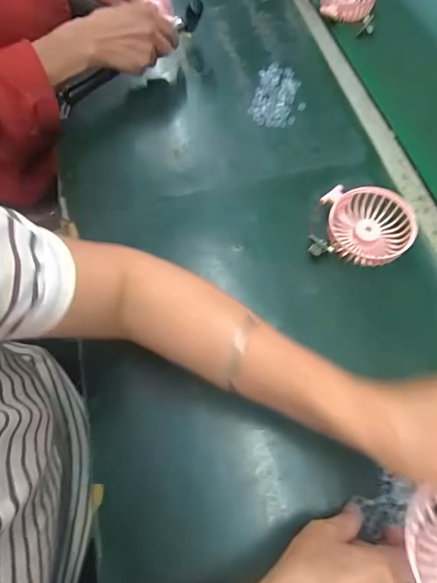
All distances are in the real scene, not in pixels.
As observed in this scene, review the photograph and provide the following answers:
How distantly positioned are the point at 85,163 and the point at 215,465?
40.7 centimetres

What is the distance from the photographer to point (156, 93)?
1.932 feet

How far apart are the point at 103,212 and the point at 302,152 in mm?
270

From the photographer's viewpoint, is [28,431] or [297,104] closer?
[28,431]

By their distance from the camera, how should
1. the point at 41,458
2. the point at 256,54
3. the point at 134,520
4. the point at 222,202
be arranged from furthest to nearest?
1. the point at 256,54
2. the point at 222,202
3. the point at 134,520
4. the point at 41,458

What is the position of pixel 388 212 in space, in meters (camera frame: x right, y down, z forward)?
(0.191, -0.088, 0.431)

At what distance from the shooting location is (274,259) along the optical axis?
440 millimetres

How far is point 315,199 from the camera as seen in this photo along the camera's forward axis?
463 mm

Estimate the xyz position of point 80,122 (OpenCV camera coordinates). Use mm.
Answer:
(-201, -246, 558)

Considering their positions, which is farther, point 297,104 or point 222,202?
point 297,104

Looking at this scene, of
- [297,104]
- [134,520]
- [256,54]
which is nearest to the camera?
[134,520]

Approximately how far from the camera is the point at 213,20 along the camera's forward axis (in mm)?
643

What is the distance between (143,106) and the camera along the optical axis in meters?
0.575

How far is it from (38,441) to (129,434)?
0.099 metres

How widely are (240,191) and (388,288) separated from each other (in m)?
0.211

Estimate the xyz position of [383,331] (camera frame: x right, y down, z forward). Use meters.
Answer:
(0.167, 0.040, 0.387)

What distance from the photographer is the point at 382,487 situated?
1.082 ft

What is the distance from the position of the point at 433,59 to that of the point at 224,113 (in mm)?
439

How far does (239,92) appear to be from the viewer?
21.81 inches

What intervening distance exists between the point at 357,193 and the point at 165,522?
382 millimetres

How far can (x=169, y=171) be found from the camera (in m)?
0.507

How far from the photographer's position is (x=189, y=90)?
22.79 inches
